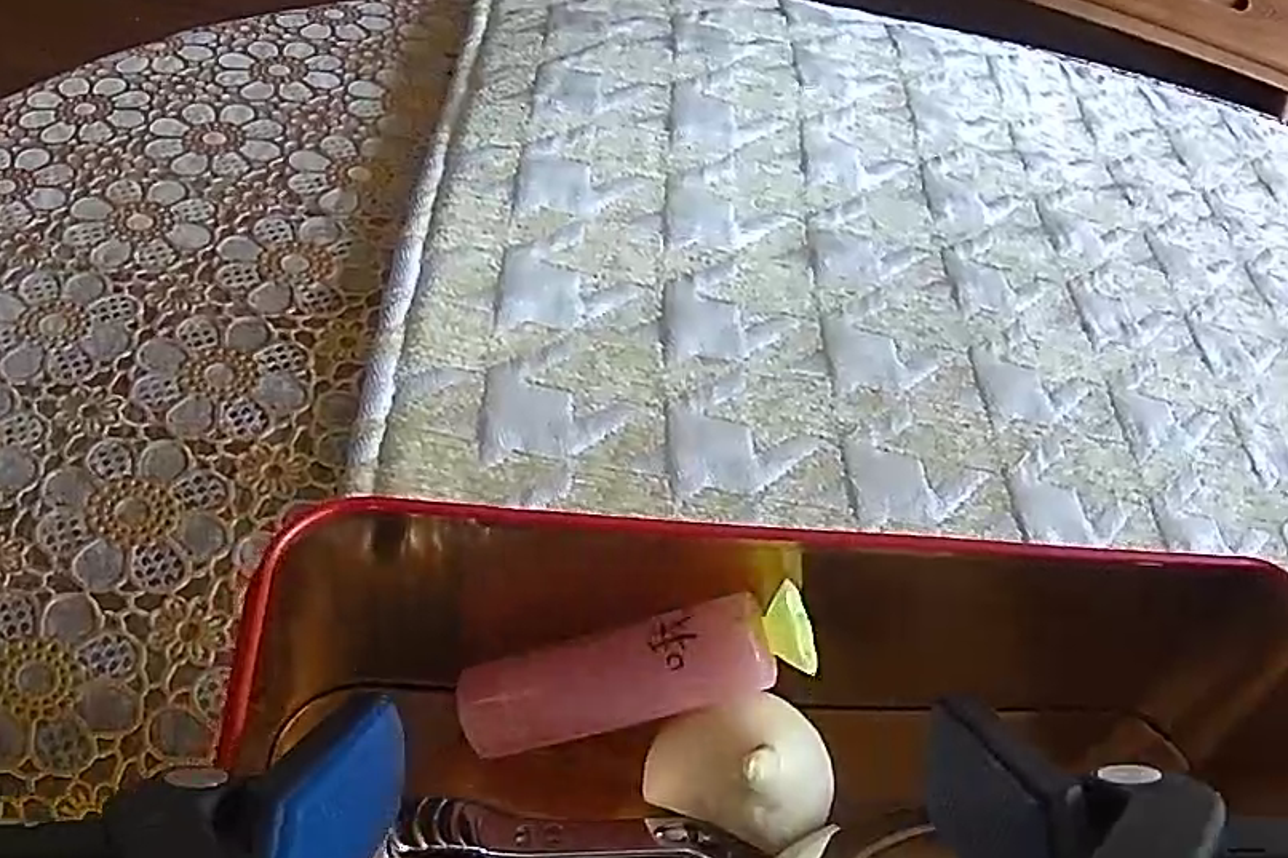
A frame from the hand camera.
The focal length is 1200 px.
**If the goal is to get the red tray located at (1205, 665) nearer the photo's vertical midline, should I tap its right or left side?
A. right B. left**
A.

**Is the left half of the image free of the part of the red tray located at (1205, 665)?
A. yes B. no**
A.

